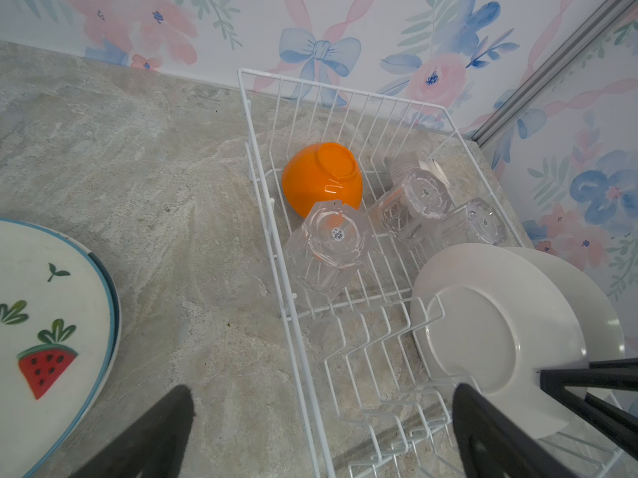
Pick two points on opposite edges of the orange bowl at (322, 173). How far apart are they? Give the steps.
Actual size ≈ 10.3 cm
Edge pixels: (281, 184), (360, 172)
Size in pixels = √((360 − 281)² + (184 − 172)²) = 80 px
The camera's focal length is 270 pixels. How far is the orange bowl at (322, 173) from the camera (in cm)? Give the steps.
Distance = focal length × actual size / size in pixels = 270 × 10.3 / 80 = 34.8 cm
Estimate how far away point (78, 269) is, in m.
0.23
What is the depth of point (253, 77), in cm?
46.4
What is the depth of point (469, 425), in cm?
8.3
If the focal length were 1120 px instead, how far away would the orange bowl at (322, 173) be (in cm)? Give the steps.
Distance = focal length × actual size / size in pixels = 1120 × 10.3 / 80 = 144.2 cm
